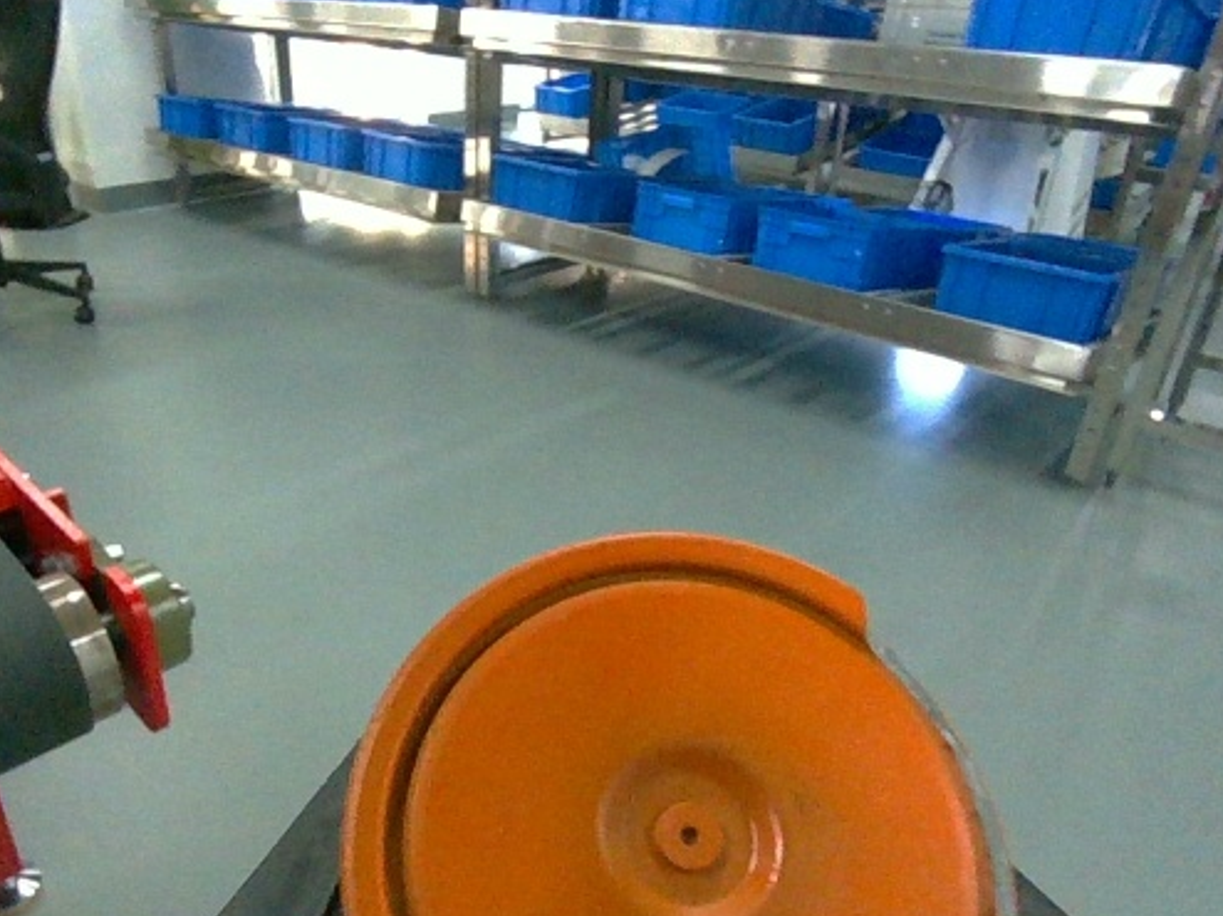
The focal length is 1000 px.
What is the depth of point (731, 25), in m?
2.38
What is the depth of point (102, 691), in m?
0.51
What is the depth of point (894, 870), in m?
0.07
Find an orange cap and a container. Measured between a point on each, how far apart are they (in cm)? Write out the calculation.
Orange cap: pixel (669, 855), depth ≈ 6.6 cm
Container: pixel (1043, 285), depth ≈ 215.6 cm
Difference in the image plane ≈ 128.3 cm
Depth difference = 215.6 - 6.6 = 209.0 cm
Total distance = √(difference in the image plane² + depth difference²) = √(128.3² + 209.0²) = 245.2 cm
